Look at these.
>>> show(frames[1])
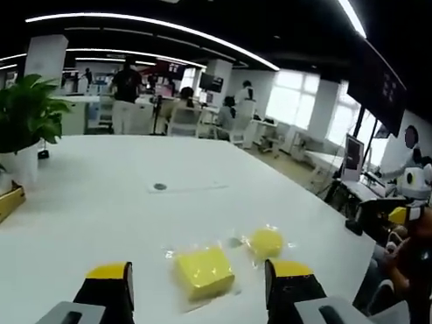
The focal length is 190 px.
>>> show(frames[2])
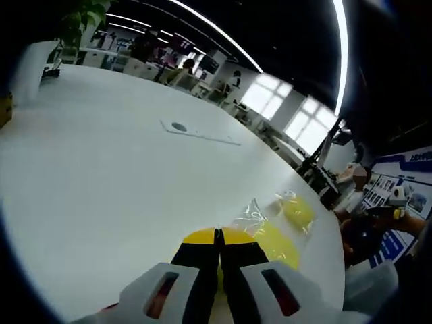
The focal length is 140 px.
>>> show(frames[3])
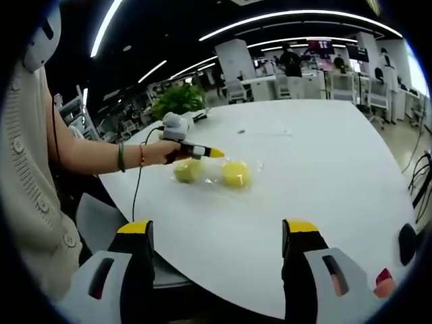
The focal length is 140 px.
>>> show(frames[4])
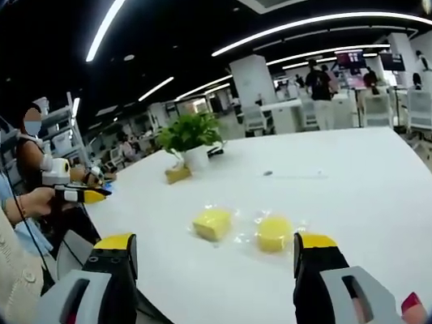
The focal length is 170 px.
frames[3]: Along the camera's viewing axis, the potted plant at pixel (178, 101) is 0.83 meters out.
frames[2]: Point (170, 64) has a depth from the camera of 2.52 meters.
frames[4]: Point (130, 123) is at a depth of 5.40 meters.
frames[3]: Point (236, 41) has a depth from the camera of 4.27 meters.
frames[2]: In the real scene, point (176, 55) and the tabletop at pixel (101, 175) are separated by 3.67 meters, point to point.
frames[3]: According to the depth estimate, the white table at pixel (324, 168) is 0.32 meters from the camera.
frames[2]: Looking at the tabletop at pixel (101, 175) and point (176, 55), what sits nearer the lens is the tabletop at pixel (101, 175).
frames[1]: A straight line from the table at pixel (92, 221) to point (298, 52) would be 5.22 meters long.
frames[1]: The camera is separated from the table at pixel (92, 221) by 0.33 meters.
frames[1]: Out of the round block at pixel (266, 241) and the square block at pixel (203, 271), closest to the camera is the square block.
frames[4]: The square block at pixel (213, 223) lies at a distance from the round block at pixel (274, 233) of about 0.16 meters.
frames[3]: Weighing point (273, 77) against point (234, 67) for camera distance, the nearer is point (273, 77).
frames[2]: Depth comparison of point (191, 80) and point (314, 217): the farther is point (191, 80).
